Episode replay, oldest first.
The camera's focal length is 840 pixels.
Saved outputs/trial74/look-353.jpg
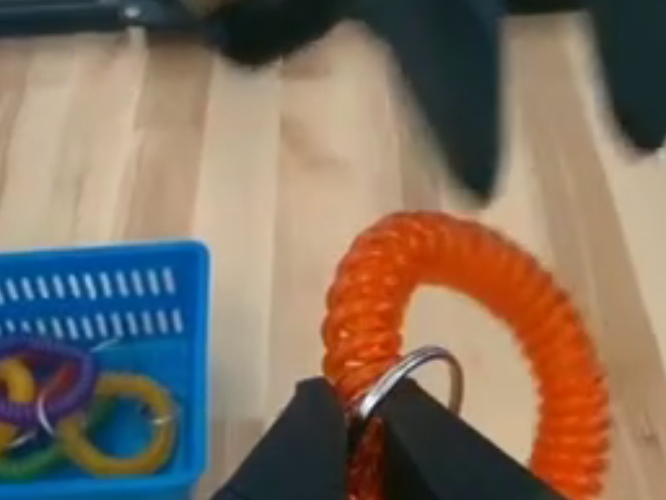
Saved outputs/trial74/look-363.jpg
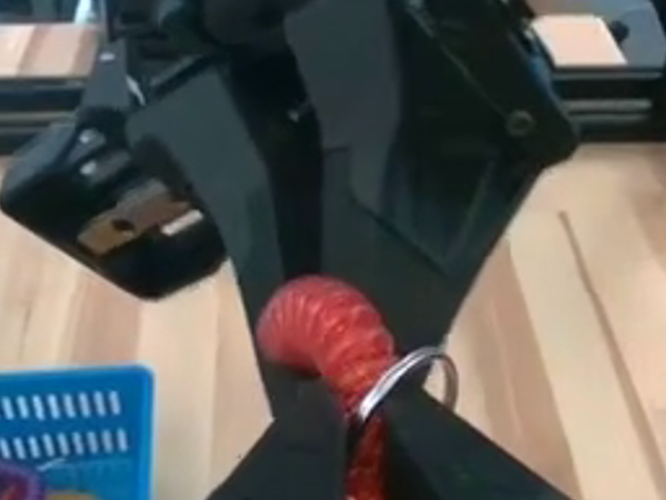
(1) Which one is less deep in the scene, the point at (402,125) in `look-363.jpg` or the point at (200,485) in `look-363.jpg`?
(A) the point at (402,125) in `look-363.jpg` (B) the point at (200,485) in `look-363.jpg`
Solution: (A)
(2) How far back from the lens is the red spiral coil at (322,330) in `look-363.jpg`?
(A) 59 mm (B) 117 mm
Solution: (B)
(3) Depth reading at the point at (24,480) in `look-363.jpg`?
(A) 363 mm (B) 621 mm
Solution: (A)
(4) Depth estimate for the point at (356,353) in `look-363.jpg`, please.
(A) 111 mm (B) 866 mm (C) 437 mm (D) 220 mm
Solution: (A)
